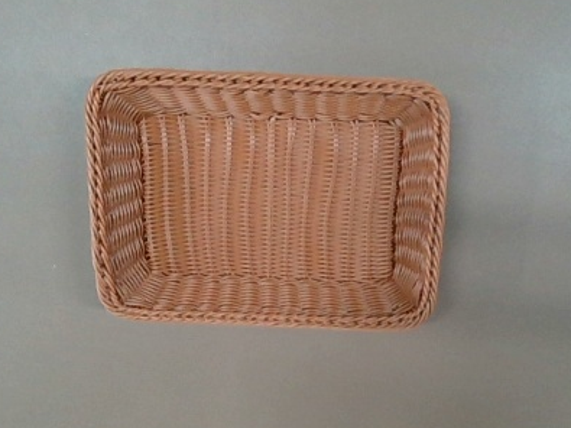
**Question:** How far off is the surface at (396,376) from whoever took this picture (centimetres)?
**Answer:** 63.5 centimetres.

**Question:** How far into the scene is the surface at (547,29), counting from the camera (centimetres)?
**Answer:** 57.9 centimetres.

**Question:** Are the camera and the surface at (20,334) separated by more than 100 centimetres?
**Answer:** No.

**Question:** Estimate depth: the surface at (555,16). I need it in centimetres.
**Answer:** 57.7 centimetres.

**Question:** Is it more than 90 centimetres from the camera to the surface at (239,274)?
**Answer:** No.

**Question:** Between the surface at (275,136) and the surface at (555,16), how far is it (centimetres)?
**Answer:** 31.1 centimetres.

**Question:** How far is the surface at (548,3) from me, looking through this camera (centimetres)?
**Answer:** 57.6 centimetres.

